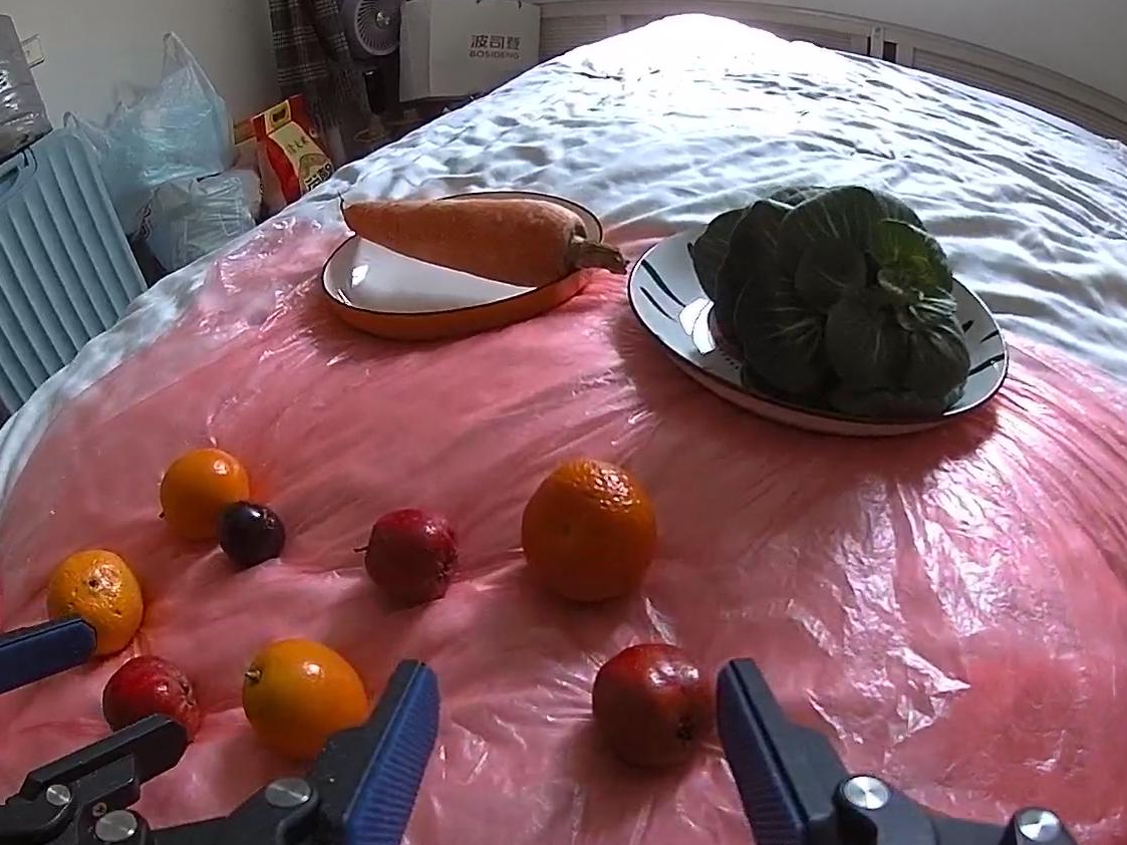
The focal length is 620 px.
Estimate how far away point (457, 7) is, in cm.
133.5
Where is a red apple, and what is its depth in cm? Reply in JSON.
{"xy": [146, 687], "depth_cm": 15.9}
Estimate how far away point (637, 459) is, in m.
0.230
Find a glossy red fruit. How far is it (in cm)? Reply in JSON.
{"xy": [653, 696], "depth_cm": 14.6}
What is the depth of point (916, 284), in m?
0.195
